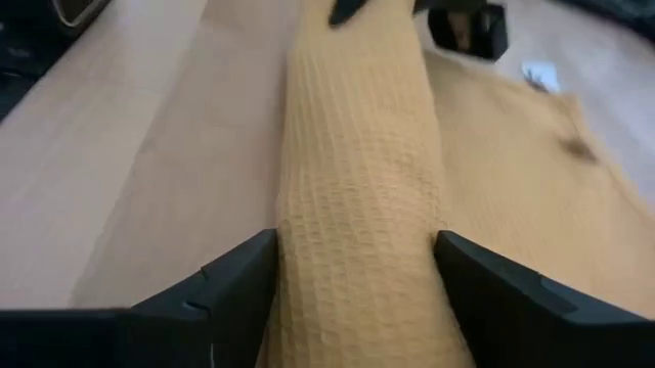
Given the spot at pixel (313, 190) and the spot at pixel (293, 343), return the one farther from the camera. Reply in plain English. Probably the spot at pixel (313, 190).
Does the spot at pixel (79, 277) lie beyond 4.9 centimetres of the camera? yep
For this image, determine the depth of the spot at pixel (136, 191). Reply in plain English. Approximately 12 centimetres.
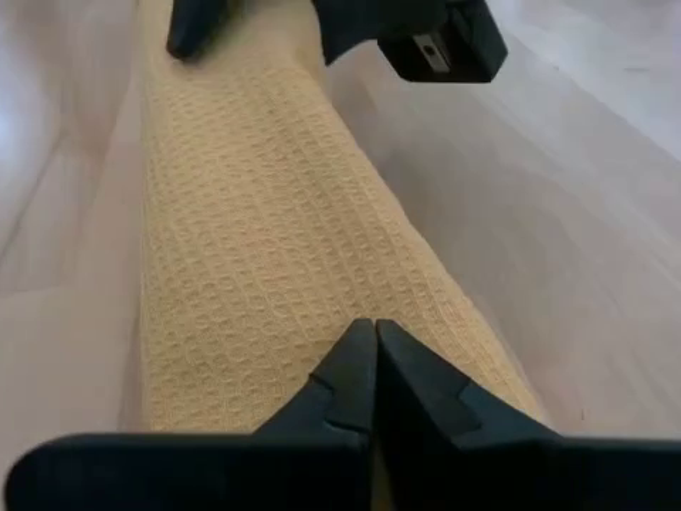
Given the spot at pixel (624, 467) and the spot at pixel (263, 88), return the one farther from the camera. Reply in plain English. Probably the spot at pixel (263, 88).
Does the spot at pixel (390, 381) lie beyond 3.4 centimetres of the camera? yep
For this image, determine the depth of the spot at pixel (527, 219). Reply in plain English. Approximately 20 centimetres.
